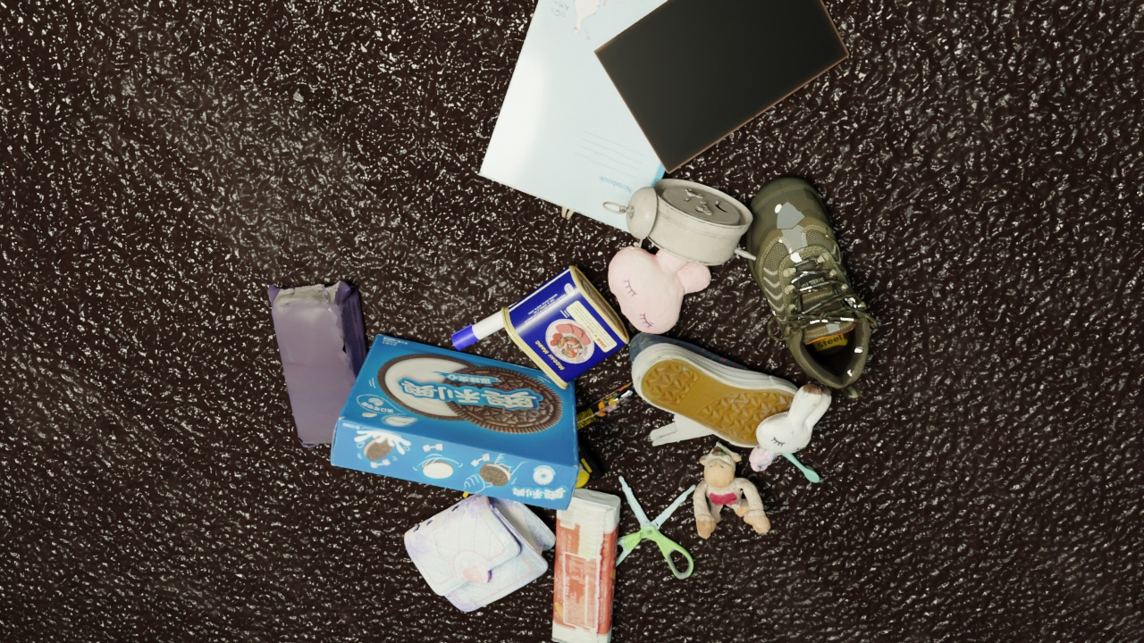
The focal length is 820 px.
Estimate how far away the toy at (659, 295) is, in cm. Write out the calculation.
Endpoints: (607, 279), (711, 279)
Physical size ≈ 11.2 cm
Size in pixels = 711 − 607 = 104 px
Distance = focal length × physical size / size in pixels = 820 × 11.2 / 104 = 88.3 cm
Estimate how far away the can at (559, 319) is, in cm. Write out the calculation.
Endpoints: (526, 354), (605, 299)
Physical size ≈ 10.5 cm
Size in pixels = √((605 − 526)² + (354 − 299)²) = 96 px
Distance = focal length × physical size / size in pixels = 820 × 10.5 / 96 = 89.7 cm
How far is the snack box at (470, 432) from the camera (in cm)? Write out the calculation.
Endpoints: (337, 418), (578, 466)
Physical size ≈ 26.0 cm
Size in pixels = √((578 − 337)² + (466 − 418)²) = 246 px
Distance = focal length × physical size / size in pixels = 820 × 26.0 / 246 = 86.7 cm
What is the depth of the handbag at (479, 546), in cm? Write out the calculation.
Endpoints: (425, 581), (540, 518)
Physical size ≈ 16.0 cm
Size in pixels = √((540 − 425)² + (581 − 518)²) = 131 px
Distance = focal length × physical size / size in pixels = 820 × 16.0 / 131 = 100.2 cm
